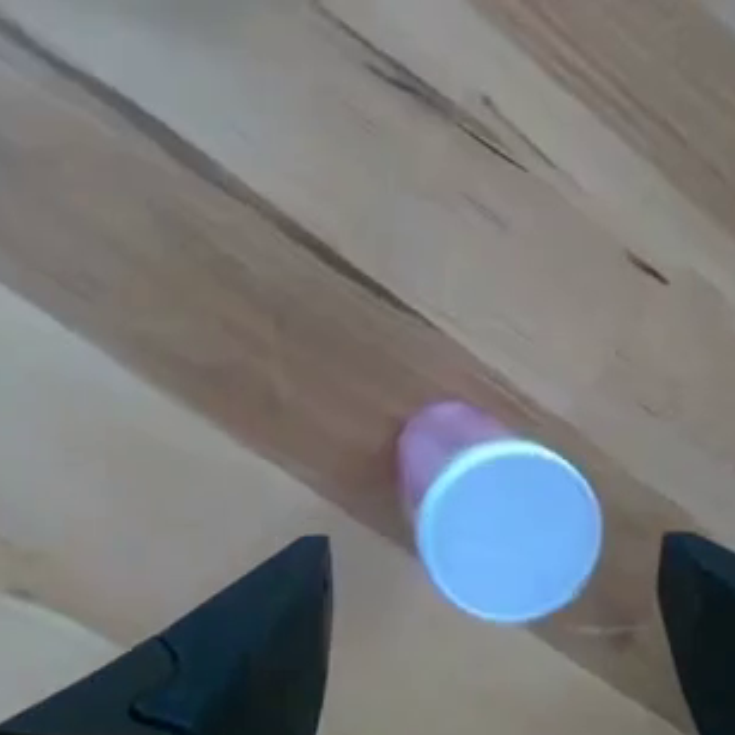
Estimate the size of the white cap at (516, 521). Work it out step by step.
Actual size: about 2.6 cm
Opposite edges: (460, 606), (560, 456)
Size in pixels = sqrt((560 - 460)^2 + (606 - 456)^2) = 180 px
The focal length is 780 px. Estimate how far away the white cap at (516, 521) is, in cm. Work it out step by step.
Distance from the camera = focal length * actual size / size in pixels = 780 * 2.6 / 180 = 11.3 cm
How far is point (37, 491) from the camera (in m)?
0.159
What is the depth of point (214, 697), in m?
0.062
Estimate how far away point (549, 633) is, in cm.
18.4
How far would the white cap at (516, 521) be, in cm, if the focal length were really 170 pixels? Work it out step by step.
Distance from the camera = focal length * actual size / size in pixels = 170 * 2.6 / 180 = 2.5 cm
